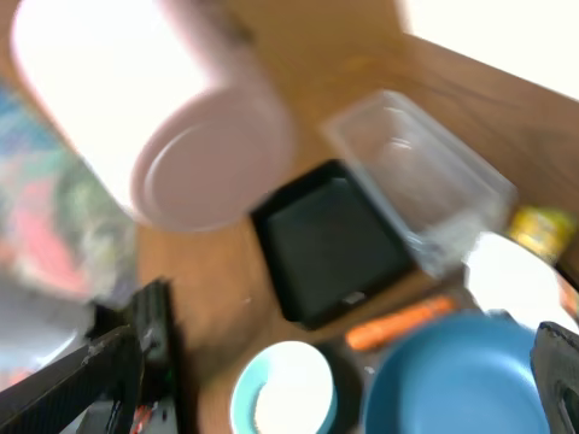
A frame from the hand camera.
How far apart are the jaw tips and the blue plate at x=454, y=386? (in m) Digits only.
0.364

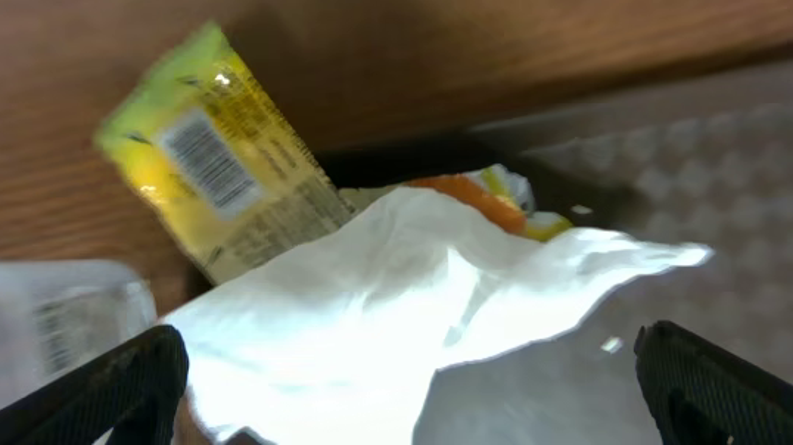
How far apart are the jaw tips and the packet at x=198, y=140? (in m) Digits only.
0.084

